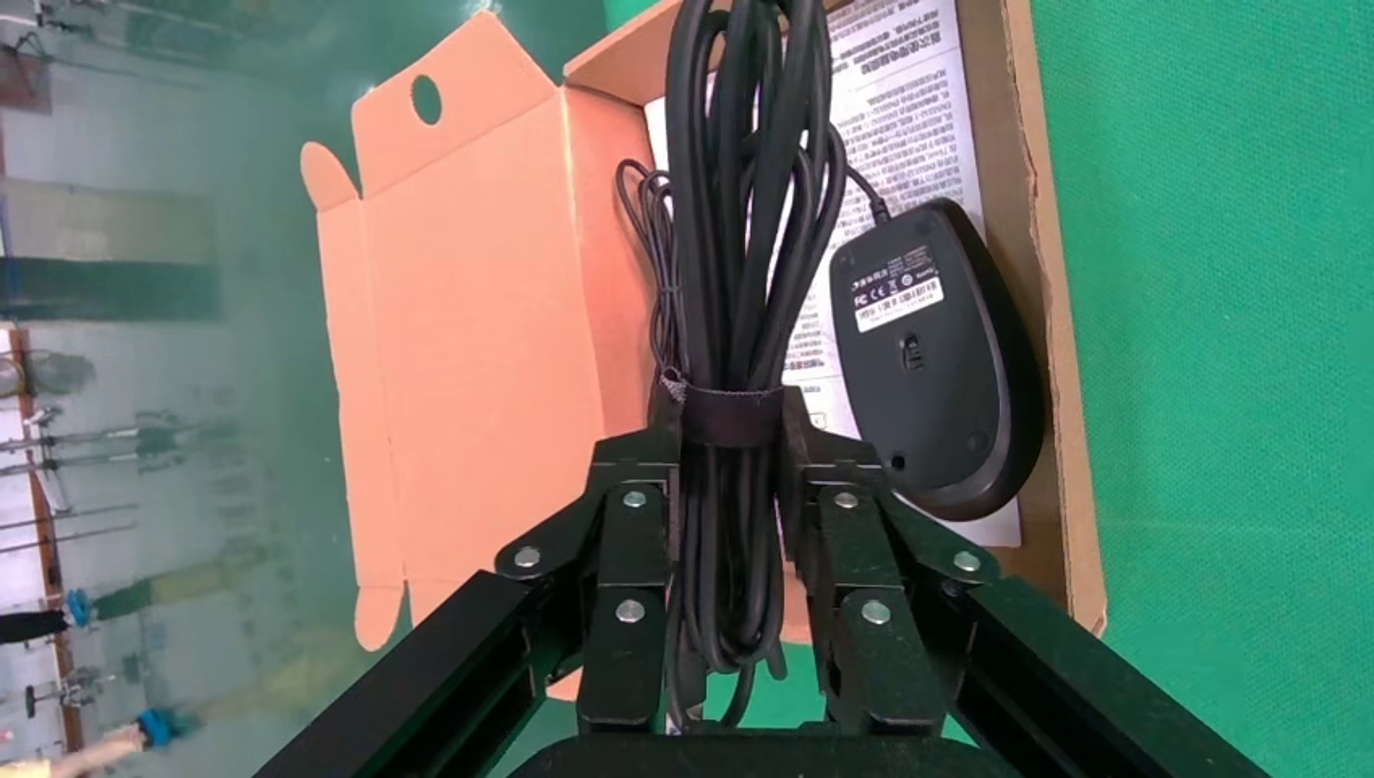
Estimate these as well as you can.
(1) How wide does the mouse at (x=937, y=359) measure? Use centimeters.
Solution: Somewhere near 6.1 centimeters.
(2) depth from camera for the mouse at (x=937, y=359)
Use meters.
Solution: Its depth is about 0.228 meters.
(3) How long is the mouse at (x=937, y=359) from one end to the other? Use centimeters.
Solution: Maybe 10.1 centimeters.
